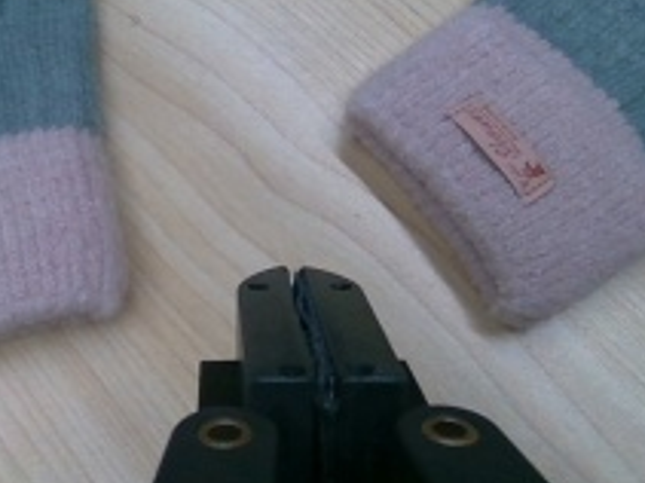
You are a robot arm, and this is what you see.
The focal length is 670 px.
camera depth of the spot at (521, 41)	7.6 inches
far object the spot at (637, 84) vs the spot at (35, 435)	the spot at (637, 84)
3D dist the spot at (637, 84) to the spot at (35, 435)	7.3 inches
